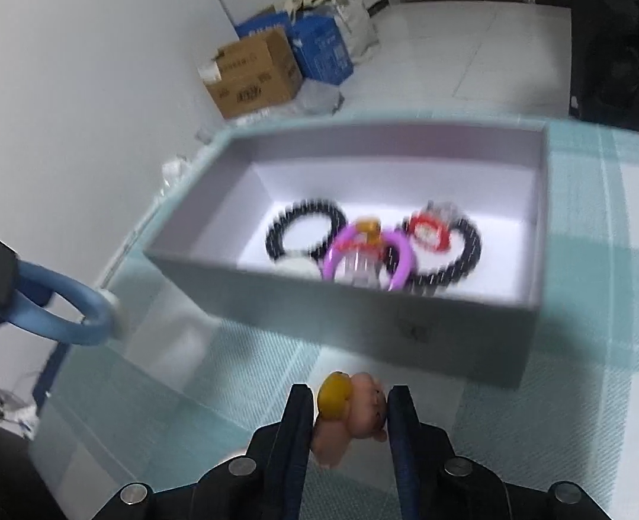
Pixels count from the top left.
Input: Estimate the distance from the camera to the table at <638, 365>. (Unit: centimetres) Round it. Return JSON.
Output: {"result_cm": 11}
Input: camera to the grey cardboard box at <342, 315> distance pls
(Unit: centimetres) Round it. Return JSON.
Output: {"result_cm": 13}
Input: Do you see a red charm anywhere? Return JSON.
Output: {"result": true}
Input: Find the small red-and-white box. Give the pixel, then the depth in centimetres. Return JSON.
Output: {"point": null, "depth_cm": null}
